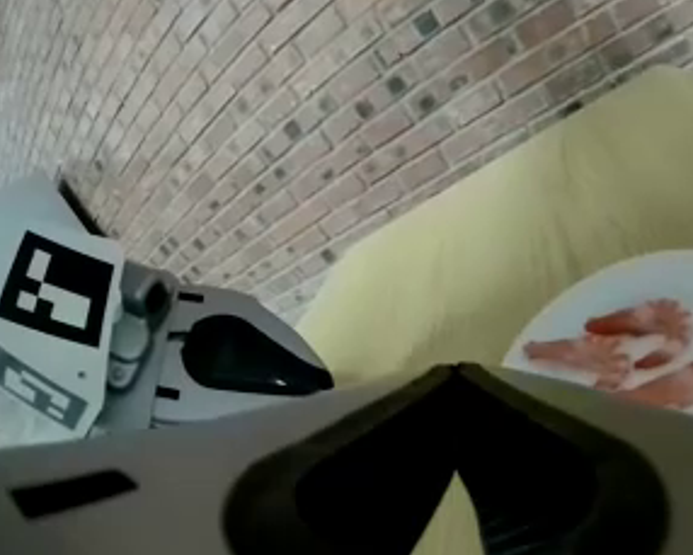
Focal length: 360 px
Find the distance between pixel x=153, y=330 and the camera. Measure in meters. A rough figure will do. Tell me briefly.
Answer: From where the picture was taken, pixel x=153, y=330 is about 0.22 m away.
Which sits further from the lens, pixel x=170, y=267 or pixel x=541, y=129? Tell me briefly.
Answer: Looking at pixel x=541, y=129 and pixel x=170, y=267, the one further back is pixel x=170, y=267.
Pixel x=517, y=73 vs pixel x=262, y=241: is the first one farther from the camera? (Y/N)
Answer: N
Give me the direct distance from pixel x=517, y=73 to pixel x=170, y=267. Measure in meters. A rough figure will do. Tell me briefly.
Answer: The distance of pixel x=517, y=73 from pixel x=170, y=267 is about 1.27 m.
